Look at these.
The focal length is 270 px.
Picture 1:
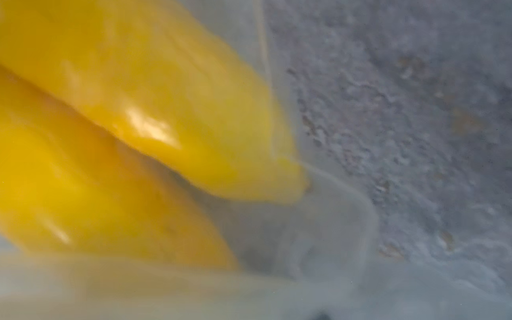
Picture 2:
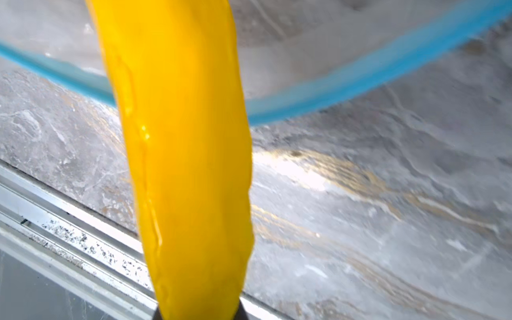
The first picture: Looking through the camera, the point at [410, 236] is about 11.2cm away.
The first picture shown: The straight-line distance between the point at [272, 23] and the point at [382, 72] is 3.7cm.
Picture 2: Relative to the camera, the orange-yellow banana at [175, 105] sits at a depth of 5.4cm.
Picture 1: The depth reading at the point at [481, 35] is 9.2cm.
